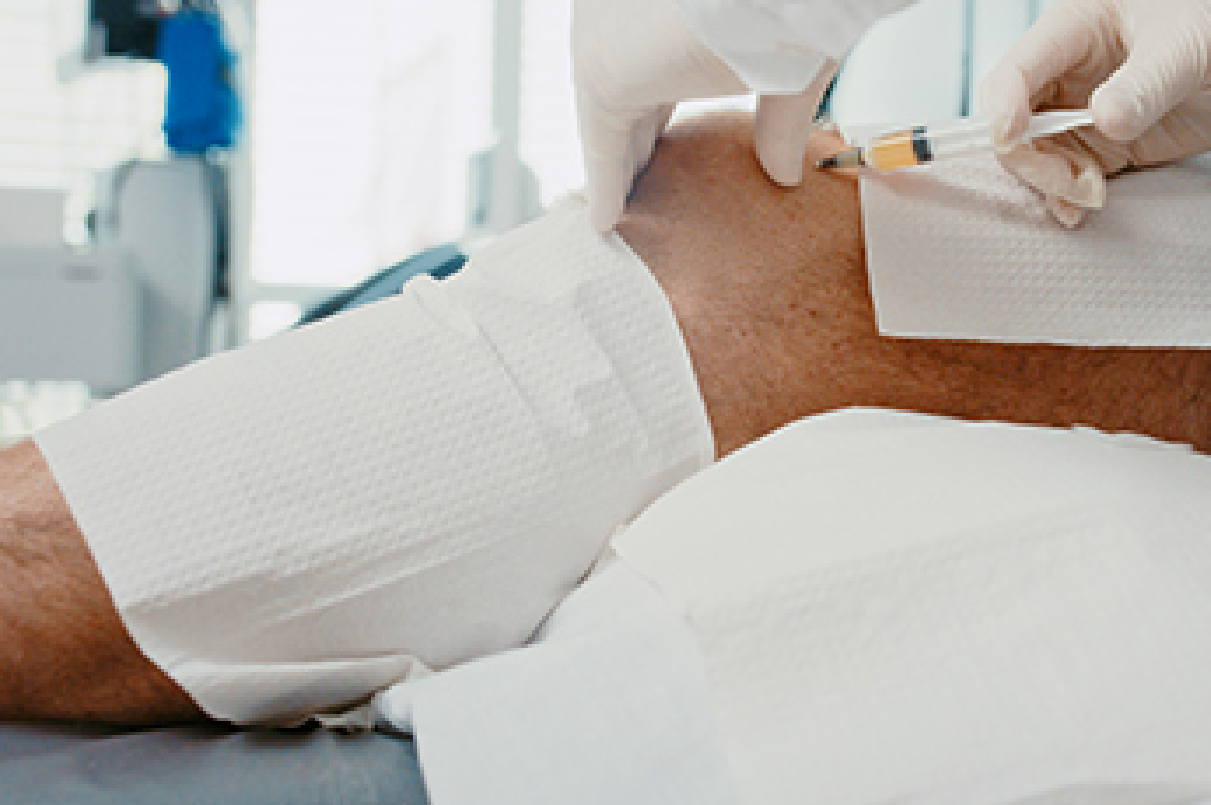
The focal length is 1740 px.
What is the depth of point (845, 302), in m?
0.665
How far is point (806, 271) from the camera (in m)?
0.666
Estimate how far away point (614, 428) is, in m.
0.607
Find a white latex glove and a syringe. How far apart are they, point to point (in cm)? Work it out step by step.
White latex glove: at (1149, 71), depth ~ 66.5 cm
Syringe: at (946, 141), depth ~ 65.7 cm
Difference in the image plane ~ 8.3 cm
Depth difference = 66.5 - 65.7 = 0.8 cm
Total distance = sqrt(difference in the image plane**2 + depth difference**2) = sqrt(8.3**2 + 0.8**2) = 8.3 cm
